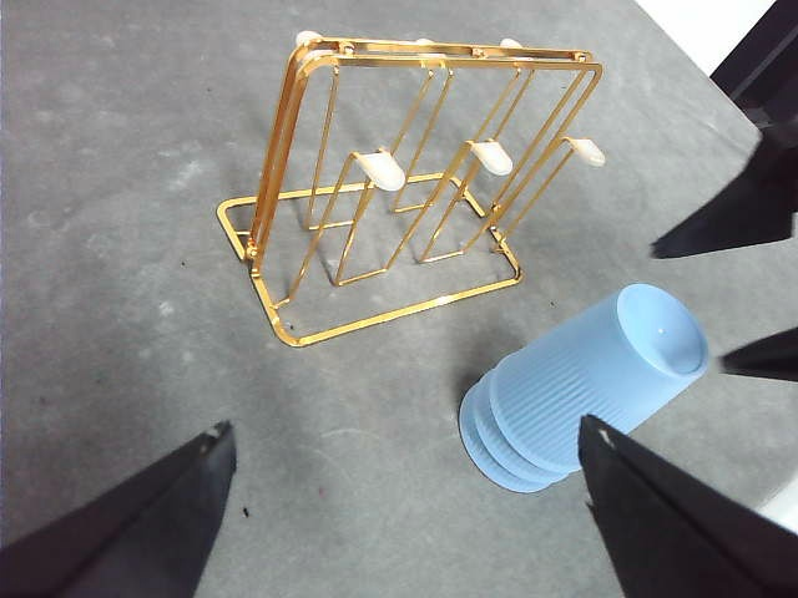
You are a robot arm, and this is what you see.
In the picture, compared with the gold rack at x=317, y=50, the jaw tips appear lower.
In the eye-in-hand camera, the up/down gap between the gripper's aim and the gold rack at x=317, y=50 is 8.8 cm up.
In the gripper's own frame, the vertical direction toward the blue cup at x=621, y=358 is down.
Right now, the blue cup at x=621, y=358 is 16.9 cm from the gripper tips.
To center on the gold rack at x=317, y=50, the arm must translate left.
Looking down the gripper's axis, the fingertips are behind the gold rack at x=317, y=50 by 20.1 cm.
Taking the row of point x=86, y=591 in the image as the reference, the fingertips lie above it.
